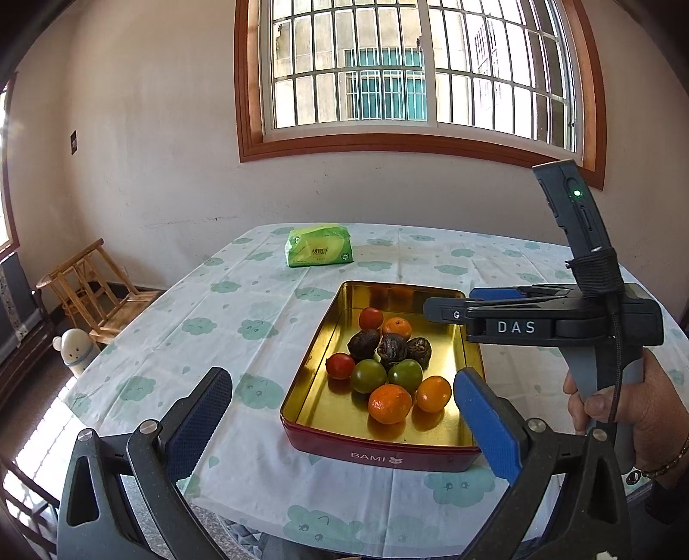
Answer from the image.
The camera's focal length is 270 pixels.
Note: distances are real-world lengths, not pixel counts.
**Question:** What distance is there between the point at <162, 281> and the point at <391, 427>?
**Answer:** 172.0 cm

**Question:** What's the camera's distance to the point at <306, 103>?
**Answer:** 97.9 cm

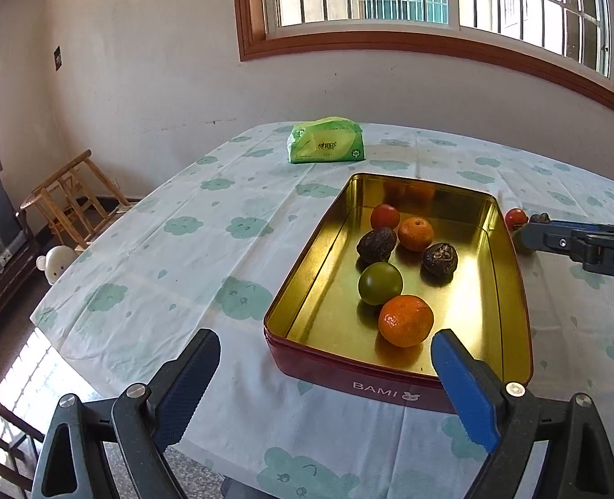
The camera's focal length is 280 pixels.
**Question:** What distance is there between the point at <438, 455> and the point at <426, 267>?
**Answer:** 17.0 cm

**Question:** What's the camera's distance to the point at <476, 147>?
**Answer:** 52.8 cm

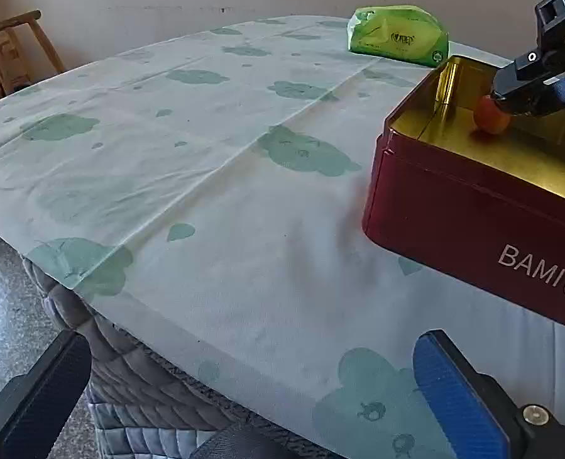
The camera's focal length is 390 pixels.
**Question:** What distance is there between the point at <298, 389> and the point at <46, 249>?
**Answer:** 12.3 cm

**Question:** What's the camera's distance to the point at <267, 420>?
**Answer:** 11.1 cm

